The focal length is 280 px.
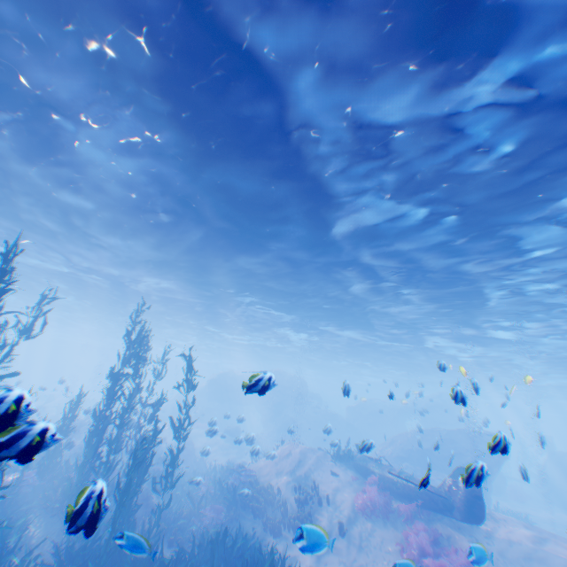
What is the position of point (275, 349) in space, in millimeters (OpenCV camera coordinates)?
(-1081, 9473, 40688)

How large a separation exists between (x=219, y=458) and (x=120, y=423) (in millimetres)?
18070

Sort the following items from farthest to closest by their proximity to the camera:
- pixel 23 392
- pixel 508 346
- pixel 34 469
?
pixel 508 346 → pixel 34 469 → pixel 23 392

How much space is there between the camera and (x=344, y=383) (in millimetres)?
9820

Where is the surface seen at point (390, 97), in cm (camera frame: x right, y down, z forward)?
(257, -449, 683)

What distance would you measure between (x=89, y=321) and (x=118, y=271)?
26190 mm

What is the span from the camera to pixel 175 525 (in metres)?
12.2

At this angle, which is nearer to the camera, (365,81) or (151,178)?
(365,81)

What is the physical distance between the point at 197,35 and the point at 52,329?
212 feet

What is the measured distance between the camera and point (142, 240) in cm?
1545

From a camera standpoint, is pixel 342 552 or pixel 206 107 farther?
pixel 342 552

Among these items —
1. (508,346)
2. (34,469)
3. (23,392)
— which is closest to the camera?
(23,392)

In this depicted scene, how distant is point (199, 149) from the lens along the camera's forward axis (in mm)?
9102

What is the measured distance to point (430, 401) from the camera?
3847cm

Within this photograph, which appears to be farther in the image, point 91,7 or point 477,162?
point 477,162

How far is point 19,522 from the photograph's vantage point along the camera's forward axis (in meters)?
8.97

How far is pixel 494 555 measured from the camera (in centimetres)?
995

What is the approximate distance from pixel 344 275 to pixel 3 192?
1689 centimetres

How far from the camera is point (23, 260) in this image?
21062mm

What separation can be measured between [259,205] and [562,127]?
897 centimetres

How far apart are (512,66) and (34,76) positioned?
38.2 feet

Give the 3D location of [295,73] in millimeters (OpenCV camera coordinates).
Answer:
(280, -4914, 6648)

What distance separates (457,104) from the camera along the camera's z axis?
266 inches
